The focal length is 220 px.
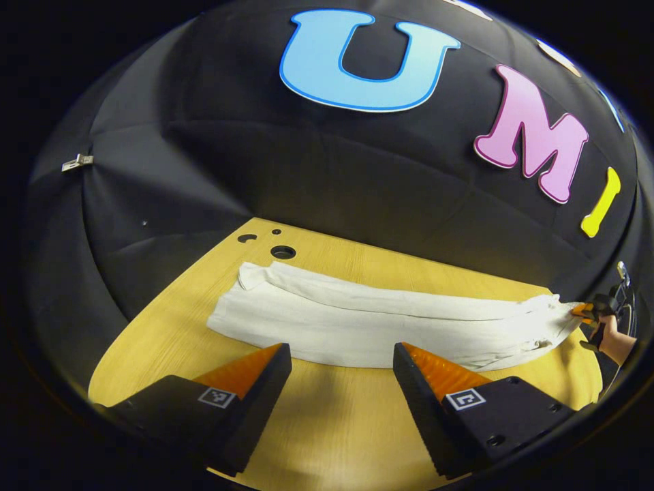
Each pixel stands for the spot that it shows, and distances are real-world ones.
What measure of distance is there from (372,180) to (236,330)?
1.271 ft

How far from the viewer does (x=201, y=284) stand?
1.031ft

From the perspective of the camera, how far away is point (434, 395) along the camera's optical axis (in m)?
0.068

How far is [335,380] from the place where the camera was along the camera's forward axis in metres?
0.204

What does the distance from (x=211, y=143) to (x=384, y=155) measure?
1.289 feet

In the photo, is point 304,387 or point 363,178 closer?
point 304,387

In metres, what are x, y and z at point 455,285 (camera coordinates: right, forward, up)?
(0.309, 0.454, -0.109)

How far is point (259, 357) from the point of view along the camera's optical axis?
4.53 inches

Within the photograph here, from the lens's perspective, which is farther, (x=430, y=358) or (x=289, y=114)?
(x=289, y=114)

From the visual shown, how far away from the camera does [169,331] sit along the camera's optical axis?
210 mm

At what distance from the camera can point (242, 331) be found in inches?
9.70

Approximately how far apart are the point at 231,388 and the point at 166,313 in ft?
0.798

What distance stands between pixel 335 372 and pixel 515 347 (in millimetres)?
342

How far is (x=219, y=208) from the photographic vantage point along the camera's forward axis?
542 millimetres

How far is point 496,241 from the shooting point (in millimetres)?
440

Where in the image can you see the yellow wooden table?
(330,422)

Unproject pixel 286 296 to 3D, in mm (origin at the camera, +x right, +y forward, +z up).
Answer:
(-64, 329, -90)

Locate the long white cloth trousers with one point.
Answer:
[379, 326]
